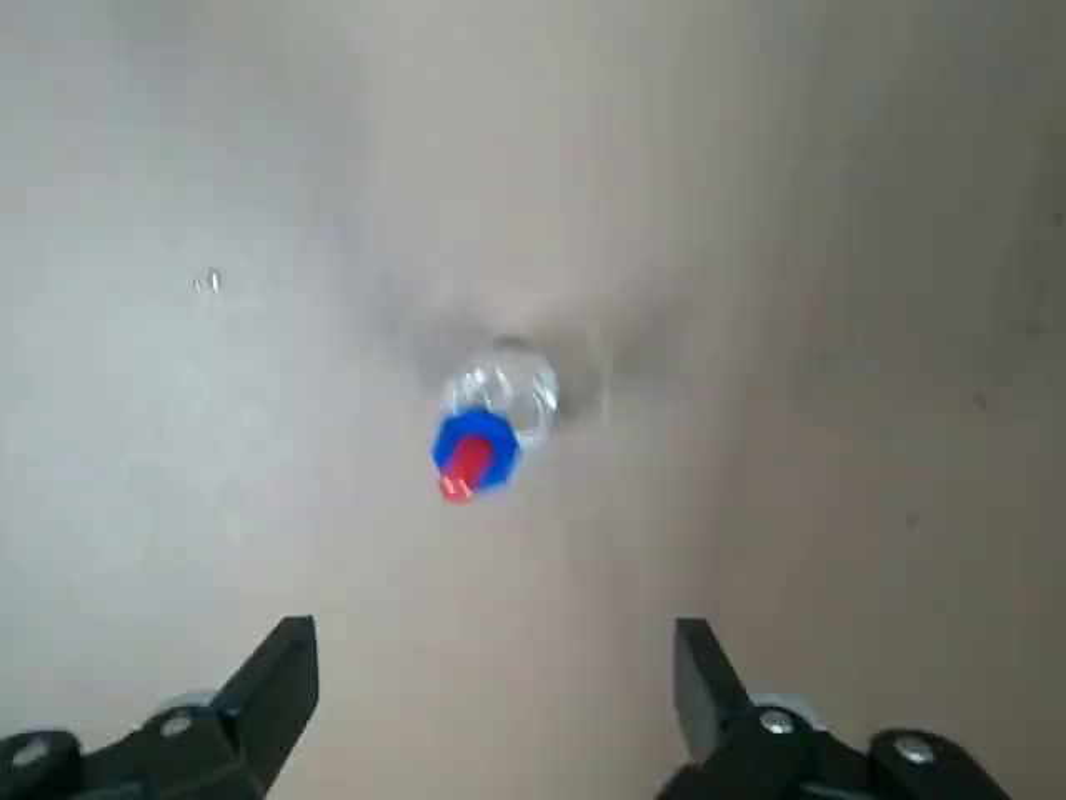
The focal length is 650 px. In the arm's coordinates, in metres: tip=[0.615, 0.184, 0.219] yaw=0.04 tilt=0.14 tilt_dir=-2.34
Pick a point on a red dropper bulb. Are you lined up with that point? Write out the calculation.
Red dropper bulb: at (468, 465)
Spot straight below the gripper: (560, 418)
Gap right in the image ≈ -0.029 m
Gap up in the image ≈ 0.008 m (measured in the arm's xy plane; from this camera angle, the point appears below the landing spot)
Image right, in the arm's axes = (cos(yaw), sin(yaw)) = (cos(0.04), sin(0.04)) = (0.999, 0.040)
Image up, in the arm's axes = (-sin(yaw), cos(yaw)) = (-0.040, 0.999)
Move = gap right * image right + gap up * image up = -0.029 * (0.999, 0.040) + 0.008 * (-0.040, 0.999) = (-0.029, 0.007) m
New position = tip + move = (0.615, 0.184) + (-0.029, 0.007) = (0.586, 0.191) m
Length of the move = sqrt((-0.029)^2 + 0.007^2) = 0.030 m
Lined up (within 0.02 m)? 0.030 >= 0.02, so no
